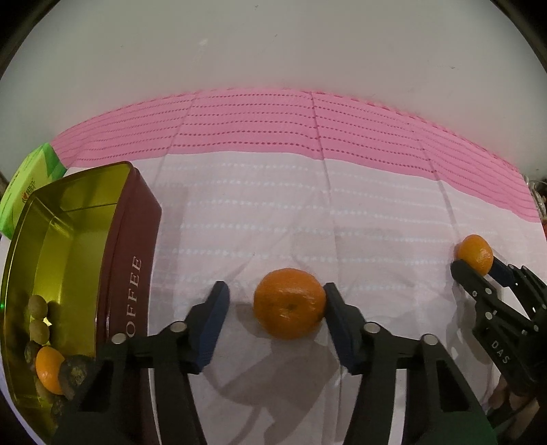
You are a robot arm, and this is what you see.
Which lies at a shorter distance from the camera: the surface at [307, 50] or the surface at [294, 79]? the surface at [307, 50]
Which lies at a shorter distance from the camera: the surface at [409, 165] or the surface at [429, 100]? the surface at [409, 165]
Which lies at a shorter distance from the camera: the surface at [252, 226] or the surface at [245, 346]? the surface at [245, 346]
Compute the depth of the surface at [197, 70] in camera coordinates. 9.0 inches
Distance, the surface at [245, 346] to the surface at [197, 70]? 13.4 inches
